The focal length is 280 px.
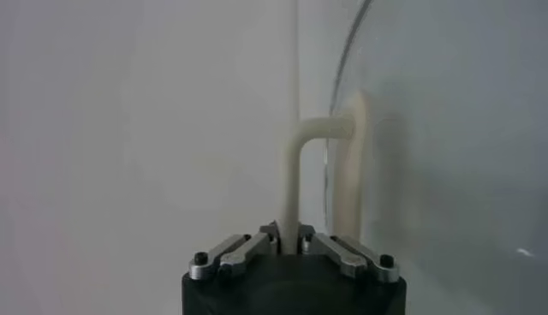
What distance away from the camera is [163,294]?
0.57 meters

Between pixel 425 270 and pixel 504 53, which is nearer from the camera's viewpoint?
pixel 504 53

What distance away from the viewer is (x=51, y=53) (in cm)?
45.0

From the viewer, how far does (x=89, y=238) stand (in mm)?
533

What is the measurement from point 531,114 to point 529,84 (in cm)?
1.1

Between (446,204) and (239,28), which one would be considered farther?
(239,28)

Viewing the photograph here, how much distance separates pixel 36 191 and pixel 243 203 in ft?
1.23

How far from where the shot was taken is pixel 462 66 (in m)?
0.13

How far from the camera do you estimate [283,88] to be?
0.48 meters

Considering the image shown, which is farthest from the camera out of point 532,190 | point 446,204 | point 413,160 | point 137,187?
point 137,187

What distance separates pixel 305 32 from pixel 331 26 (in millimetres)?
121

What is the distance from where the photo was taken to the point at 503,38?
0.353 ft

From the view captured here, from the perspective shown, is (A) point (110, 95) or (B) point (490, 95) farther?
(A) point (110, 95)

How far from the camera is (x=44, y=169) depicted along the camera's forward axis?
0.49 metres

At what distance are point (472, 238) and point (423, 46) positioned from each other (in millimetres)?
101

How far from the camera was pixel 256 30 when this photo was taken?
456mm

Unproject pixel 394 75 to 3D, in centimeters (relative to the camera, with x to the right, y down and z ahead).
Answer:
(7.8, -5.6, 18.2)

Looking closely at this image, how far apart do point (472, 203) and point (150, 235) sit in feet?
1.77

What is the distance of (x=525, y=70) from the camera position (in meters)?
0.10

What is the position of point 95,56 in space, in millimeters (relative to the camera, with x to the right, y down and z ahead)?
(-289, -172, 454)

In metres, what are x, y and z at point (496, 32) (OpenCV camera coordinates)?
(0.088, -0.051, 0.111)

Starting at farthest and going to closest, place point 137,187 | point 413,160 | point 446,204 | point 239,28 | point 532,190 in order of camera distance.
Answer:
point 137,187 → point 239,28 → point 413,160 → point 446,204 → point 532,190

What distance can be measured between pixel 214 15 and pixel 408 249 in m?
0.43
